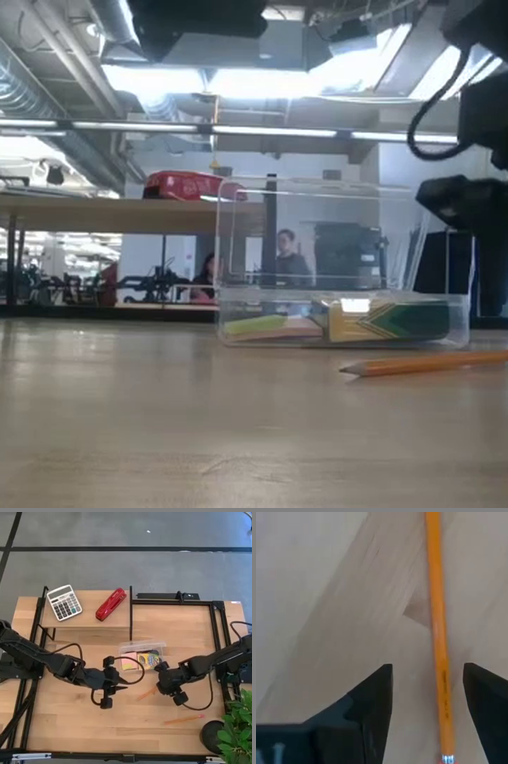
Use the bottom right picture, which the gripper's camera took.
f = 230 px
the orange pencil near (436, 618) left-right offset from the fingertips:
right: 0.6 centimetres
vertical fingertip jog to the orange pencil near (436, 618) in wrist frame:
up: 1.9 centimetres
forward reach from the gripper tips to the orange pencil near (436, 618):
3.4 centimetres
